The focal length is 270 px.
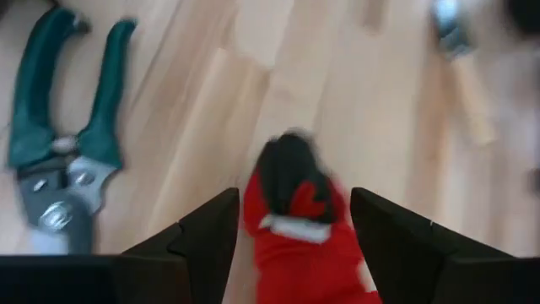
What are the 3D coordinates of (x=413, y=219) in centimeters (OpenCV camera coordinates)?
(3.9, 1.8, 7.4)

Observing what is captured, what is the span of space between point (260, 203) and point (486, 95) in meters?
0.305

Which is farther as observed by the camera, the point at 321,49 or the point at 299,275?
the point at 321,49

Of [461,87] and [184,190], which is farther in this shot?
[461,87]

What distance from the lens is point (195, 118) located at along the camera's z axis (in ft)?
0.646

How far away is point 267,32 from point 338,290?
19.5cm

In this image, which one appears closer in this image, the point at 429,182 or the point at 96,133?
the point at 96,133

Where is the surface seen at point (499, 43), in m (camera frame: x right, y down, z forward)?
(0.281, -0.137, 0.333)

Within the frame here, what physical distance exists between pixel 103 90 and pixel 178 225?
0.431 ft

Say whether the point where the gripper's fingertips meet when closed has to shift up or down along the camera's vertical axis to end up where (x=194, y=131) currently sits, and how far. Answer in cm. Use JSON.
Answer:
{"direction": "up", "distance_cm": 3.6}

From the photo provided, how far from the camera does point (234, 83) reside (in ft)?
0.690

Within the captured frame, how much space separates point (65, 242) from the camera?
0.148 metres

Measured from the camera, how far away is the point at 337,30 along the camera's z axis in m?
0.249

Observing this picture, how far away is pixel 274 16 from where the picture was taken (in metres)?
0.230

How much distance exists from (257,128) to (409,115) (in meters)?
0.152

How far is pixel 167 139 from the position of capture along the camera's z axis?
0.618ft

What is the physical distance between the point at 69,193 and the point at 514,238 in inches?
15.30

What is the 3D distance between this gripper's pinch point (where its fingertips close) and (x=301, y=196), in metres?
0.040

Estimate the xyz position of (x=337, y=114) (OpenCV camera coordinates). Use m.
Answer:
(0.057, -0.035, 0.237)

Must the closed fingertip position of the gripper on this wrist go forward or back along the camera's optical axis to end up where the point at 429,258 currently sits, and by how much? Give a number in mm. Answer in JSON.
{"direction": "back", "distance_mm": 49}

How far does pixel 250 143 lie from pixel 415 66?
0.192 meters

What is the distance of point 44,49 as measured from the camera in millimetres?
155

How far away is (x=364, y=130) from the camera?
243mm

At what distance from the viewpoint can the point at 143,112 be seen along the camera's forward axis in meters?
0.186

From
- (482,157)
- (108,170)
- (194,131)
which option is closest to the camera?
(108,170)

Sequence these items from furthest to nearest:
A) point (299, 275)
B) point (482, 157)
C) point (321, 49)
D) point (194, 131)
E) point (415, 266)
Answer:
1. point (482, 157)
2. point (321, 49)
3. point (194, 131)
4. point (299, 275)
5. point (415, 266)

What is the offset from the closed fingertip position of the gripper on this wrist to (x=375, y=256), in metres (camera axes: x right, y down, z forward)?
(0.022, 0.013, -0.024)
